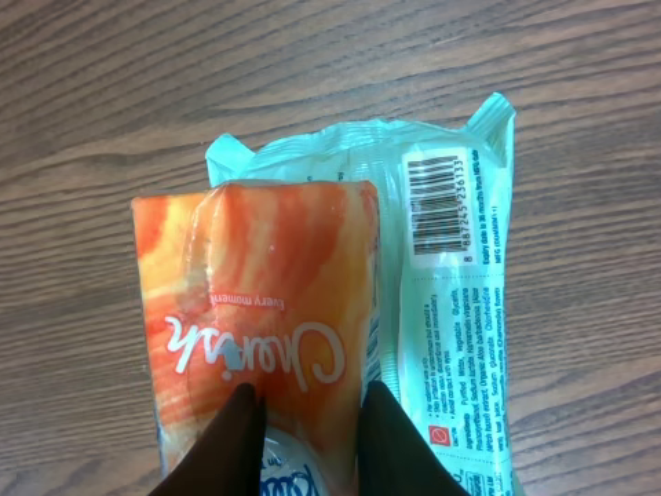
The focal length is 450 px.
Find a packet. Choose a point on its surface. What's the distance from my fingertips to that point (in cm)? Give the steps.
Where the fingertips would meet: at (299, 407), depth: about 9.5 cm
Packet: at (258, 254), depth: about 8.7 cm
Ahead = object depth - fingertip depth = 8.7 - 9.5 = -0.8 cm
Right of the fingertips: about -0.8 cm
Down from the fingertips: about -3.3 cm
Distance = sqrt(ahead^2 + right^2 + down^2) = sqrt((-0.8)^2 + (-0.8)^2 + (-3.3)^2) = 3.5 cm
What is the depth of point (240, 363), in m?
0.09
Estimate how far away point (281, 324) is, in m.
0.09
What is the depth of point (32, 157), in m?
0.23
